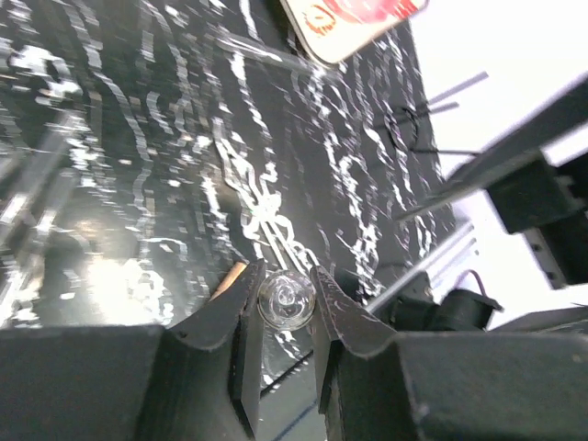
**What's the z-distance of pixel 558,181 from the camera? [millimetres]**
about 205 millimetres

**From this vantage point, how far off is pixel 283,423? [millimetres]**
about 436 millimetres

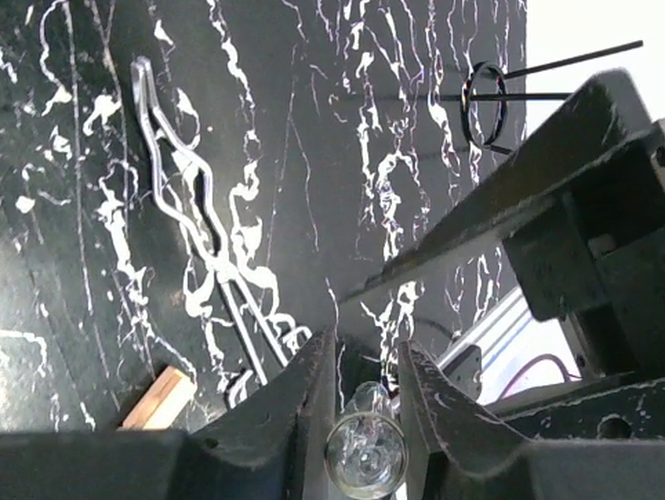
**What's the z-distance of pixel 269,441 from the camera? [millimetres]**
about 75 millimetres

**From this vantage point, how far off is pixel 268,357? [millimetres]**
about 355 millimetres

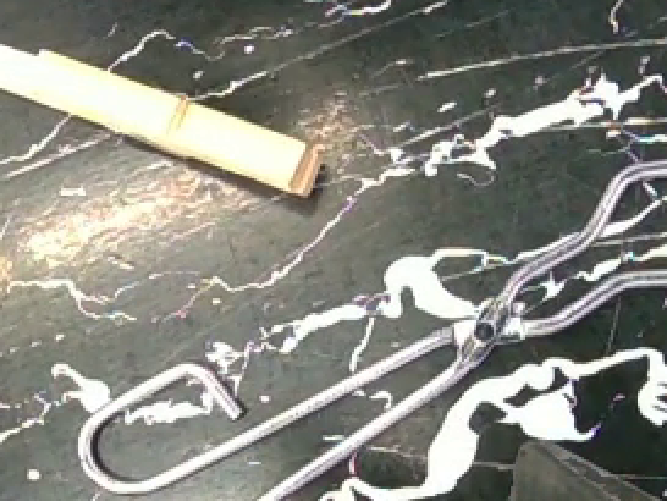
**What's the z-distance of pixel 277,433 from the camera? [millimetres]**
about 267 millimetres

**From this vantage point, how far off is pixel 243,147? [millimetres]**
about 268 millimetres

